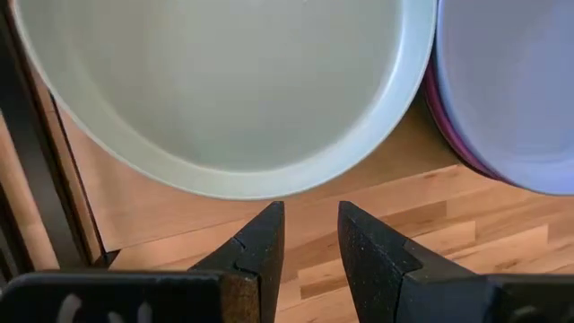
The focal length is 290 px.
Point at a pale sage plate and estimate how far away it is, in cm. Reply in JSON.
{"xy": [225, 82], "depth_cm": 16.2}
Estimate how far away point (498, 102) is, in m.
0.173
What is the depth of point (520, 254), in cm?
47.1
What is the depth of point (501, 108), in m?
0.174
